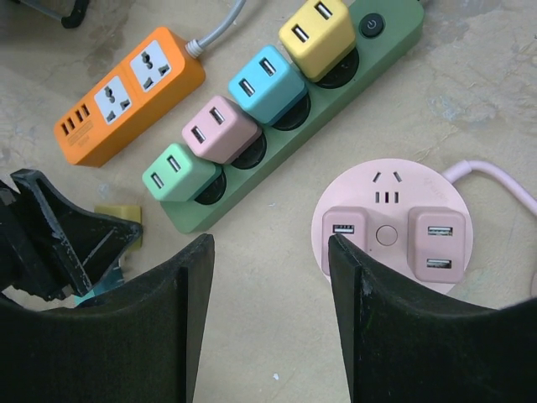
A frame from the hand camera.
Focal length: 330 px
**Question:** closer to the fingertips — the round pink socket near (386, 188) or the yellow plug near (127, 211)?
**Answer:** the round pink socket

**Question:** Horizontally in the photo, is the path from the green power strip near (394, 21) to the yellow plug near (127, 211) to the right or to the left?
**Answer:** left

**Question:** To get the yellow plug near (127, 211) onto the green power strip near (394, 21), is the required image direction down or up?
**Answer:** up

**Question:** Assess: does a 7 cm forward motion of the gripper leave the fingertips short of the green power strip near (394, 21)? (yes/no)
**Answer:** yes

